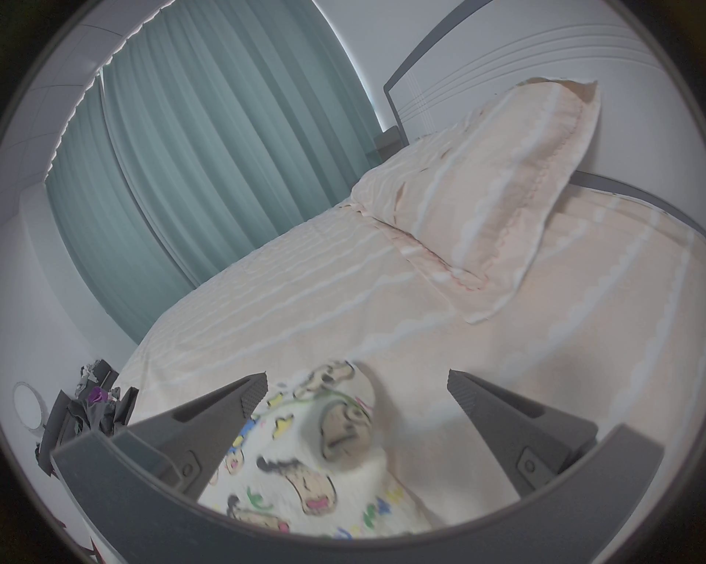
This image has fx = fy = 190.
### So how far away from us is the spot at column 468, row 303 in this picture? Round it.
6 in.

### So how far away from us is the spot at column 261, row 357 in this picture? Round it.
9 in.

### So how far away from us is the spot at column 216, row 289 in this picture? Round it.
27 in.

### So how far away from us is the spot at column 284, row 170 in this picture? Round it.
41 in.

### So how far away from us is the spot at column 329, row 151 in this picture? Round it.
42 in.

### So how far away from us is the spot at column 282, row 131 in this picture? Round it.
36 in.

